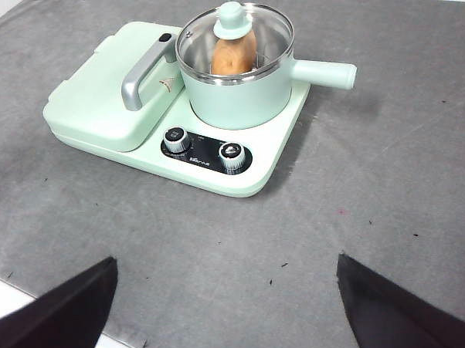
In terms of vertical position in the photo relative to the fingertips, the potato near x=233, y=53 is further up.
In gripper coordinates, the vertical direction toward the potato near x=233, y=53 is up.
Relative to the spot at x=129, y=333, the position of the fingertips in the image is higher.
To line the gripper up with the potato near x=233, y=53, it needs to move 8 mm right.
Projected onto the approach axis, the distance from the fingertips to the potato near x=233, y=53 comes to 381 mm.
